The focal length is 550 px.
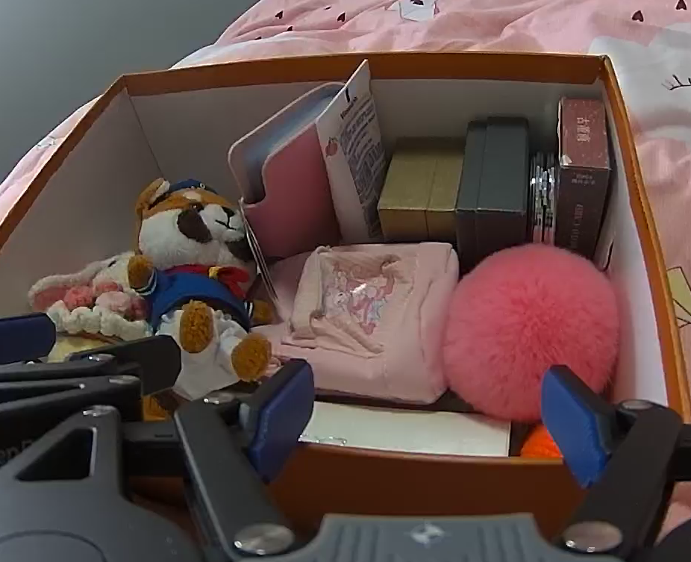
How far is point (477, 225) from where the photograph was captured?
264 mm

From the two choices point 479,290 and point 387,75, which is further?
point 387,75

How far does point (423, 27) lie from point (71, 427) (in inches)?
18.81

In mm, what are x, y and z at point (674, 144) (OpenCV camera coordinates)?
(205, -85, 300)

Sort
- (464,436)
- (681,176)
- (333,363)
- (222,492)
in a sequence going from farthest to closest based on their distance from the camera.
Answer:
(681,176), (333,363), (464,436), (222,492)

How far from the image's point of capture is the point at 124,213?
35.0 centimetres

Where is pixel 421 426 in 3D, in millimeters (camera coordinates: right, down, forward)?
(31, 62, 230)

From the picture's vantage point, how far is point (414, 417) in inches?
9.27

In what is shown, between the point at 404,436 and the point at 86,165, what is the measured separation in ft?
0.77

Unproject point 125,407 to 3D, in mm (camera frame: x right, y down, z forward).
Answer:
(-56, 32, 132)

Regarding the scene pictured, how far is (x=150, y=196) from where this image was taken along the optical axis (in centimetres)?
28.8

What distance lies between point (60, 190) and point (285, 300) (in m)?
0.14

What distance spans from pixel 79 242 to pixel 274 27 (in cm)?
50.8

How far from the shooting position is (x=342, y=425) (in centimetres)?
23.8

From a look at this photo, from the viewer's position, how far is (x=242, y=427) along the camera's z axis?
9.8 centimetres

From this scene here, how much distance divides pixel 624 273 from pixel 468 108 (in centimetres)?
13.8

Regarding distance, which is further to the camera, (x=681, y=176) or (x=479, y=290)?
(x=681, y=176)

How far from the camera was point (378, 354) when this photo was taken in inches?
9.77

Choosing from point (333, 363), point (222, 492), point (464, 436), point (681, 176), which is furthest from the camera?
point (681, 176)

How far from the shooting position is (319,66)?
30.3 centimetres

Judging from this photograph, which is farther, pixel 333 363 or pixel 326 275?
pixel 326 275

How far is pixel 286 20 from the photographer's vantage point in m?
0.72

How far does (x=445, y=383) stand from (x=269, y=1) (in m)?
0.72
